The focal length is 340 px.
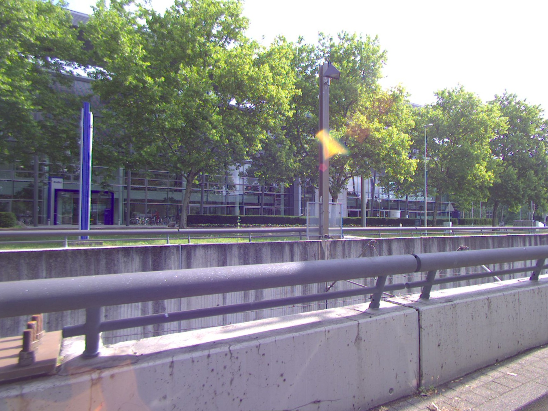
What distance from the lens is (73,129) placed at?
19.0 metres

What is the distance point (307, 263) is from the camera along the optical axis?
11462 mm

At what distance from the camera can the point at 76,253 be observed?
8213mm

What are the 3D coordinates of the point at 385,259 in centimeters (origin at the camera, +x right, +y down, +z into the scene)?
(443, 209, 1332)

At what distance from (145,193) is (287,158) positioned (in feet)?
103

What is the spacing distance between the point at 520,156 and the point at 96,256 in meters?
46.4

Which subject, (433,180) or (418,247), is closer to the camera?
(418,247)

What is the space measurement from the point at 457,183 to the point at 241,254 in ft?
123

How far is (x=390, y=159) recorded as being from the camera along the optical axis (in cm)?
2629

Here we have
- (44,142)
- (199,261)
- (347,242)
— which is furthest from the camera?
(44,142)

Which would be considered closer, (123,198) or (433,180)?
(433,180)

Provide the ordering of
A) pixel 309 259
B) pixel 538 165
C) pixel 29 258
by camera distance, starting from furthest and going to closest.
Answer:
pixel 538 165 > pixel 309 259 > pixel 29 258

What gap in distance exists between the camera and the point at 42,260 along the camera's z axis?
26.0ft

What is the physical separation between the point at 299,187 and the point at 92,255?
144 feet

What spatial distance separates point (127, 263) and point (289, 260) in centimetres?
490

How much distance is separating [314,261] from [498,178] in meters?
33.8

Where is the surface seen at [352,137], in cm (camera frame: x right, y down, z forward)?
(567, -470, 2419)

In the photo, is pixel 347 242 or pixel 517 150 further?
pixel 517 150

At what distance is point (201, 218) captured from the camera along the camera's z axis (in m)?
33.3

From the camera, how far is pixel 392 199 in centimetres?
7263

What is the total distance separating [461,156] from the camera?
108 ft

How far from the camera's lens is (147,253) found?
899 centimetres

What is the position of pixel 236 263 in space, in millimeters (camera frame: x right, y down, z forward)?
(-1119, 1681, 10248)
